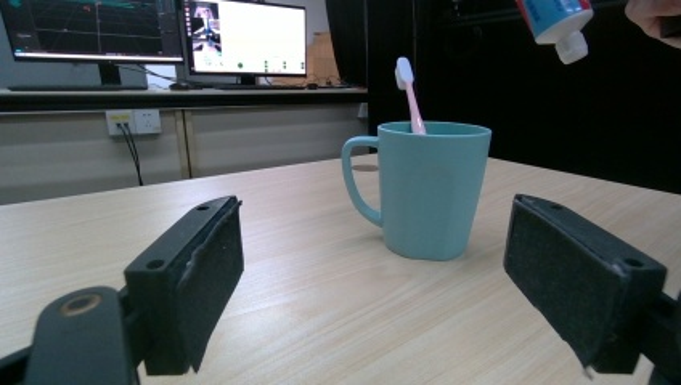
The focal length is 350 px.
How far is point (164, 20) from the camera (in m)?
1.54
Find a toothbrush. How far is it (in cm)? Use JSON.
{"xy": [403, 69], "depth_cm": 32.9}
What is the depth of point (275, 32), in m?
1.75
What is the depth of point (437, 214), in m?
0.26
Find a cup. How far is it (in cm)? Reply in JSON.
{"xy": [431, 164], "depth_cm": 24.4}
